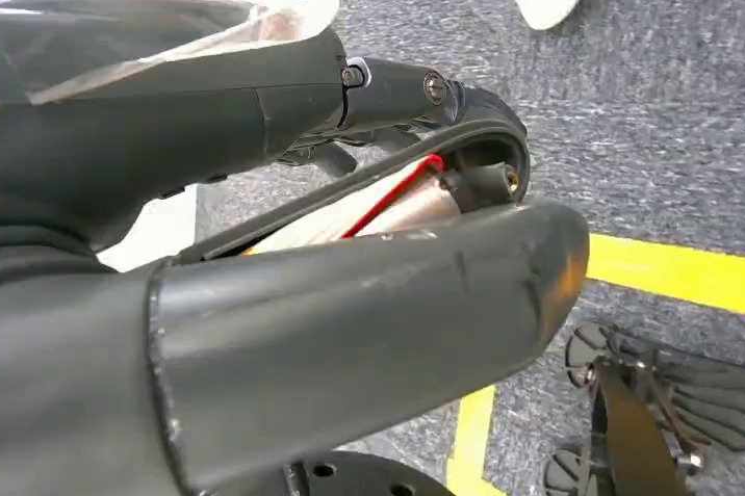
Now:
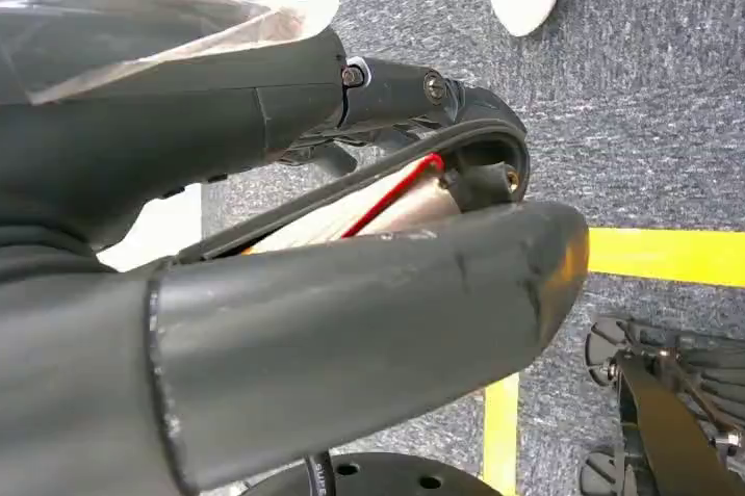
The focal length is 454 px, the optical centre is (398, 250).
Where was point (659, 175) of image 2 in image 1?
[659, 189]
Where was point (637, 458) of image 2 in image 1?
[601, 467]
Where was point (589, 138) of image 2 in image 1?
[596, 143]
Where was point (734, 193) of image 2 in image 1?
[730, 217]
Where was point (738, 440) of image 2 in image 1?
[699, 461]
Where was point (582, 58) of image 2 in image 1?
[599, 60]
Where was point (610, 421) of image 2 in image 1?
[581, 422]
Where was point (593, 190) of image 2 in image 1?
[593, 196]
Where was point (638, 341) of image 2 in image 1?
[618, 349]
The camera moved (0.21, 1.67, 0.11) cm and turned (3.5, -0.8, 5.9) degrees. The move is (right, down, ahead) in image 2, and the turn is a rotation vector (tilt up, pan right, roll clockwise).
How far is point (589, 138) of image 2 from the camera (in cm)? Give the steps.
Same point in image 1: (596, 143)
Lens distortion: small
Without the rotation = (596, 143) rotated by (-3.5, 0.8, -5.9) degrees = (590, 151)
Shift in y = 151 − 138 = 13 px
Pixels from centre = 151 − 250 = -99 px
Depth = (focal length × move down − pixels from centre × move ahead) / shift = (454 × 1.67 − (-99) × 0.11) / 13 = (758.18 − (-10.89)) / 13 = 769.07 / 13 = 59.2 cm
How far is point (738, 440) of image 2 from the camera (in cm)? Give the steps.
Same point in image 1: (699, 461)
Lens distortion: small
Without the rotation = (699, 461) rotated by (-3.5, 0.8, -5.9) degrees = (740, 464)
Shift in y = 464 − 440 = 24 px
Pixels from centre = 464 − 250 = 214 px
Depth = (focal length × move down − pixels from centre × move ahead) / shift = (454 × 1.67 − 214 × 0.11) / 24 = (758.18 − 23.54) / 24 = 734.64 / 24 = 30.6 cm
